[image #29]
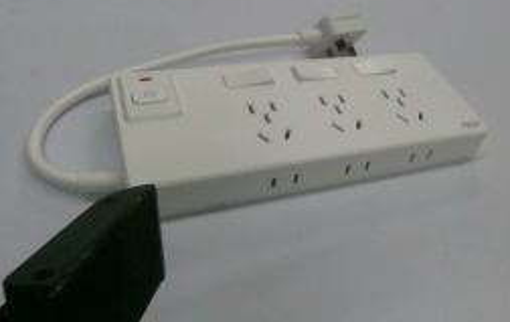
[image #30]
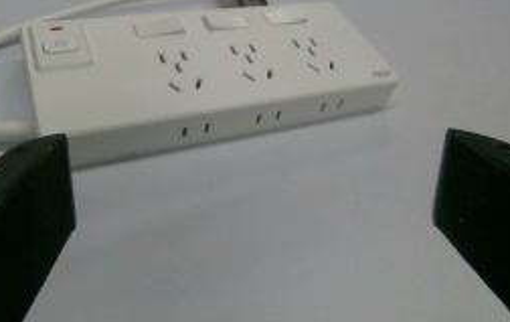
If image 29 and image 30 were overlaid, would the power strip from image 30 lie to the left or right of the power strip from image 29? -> left
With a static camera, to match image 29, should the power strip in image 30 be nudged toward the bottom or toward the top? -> toward the bottom
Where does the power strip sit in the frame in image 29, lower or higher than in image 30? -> lower
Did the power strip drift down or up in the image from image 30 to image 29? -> down
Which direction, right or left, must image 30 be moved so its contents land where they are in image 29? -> right
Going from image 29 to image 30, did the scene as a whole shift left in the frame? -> yes
